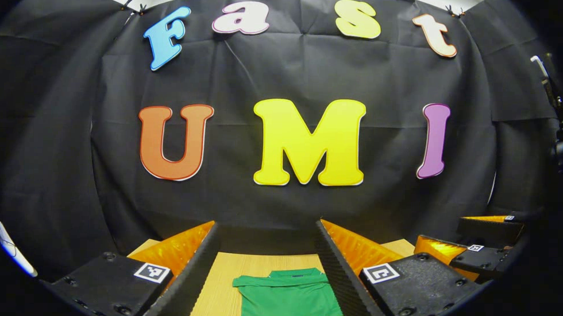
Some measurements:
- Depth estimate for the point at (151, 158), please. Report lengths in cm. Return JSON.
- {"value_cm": 49.6}
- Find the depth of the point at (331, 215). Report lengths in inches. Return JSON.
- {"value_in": 21.2}
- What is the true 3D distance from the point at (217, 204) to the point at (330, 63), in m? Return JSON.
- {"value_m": 0.600}
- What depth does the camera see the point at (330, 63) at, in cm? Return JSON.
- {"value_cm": 48.3}
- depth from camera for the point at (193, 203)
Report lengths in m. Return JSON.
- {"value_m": 0.518}
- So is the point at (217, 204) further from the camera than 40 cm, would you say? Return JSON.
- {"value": true}
